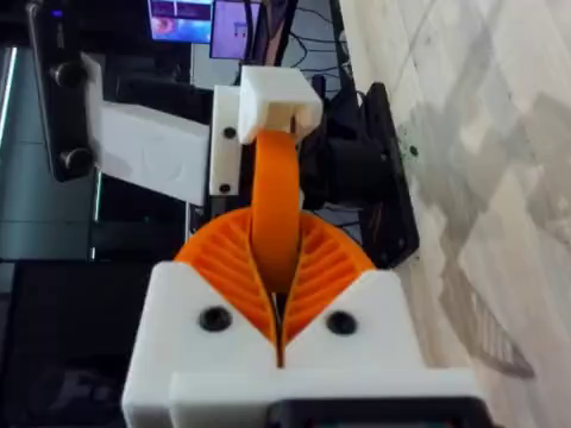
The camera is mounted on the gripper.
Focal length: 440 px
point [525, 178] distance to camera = 28 centimetres
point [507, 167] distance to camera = 29 centimetres
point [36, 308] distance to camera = 134 centimetres
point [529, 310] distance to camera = 27 centimetres
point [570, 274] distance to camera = 25 centimetres
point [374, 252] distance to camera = 47 centimetres
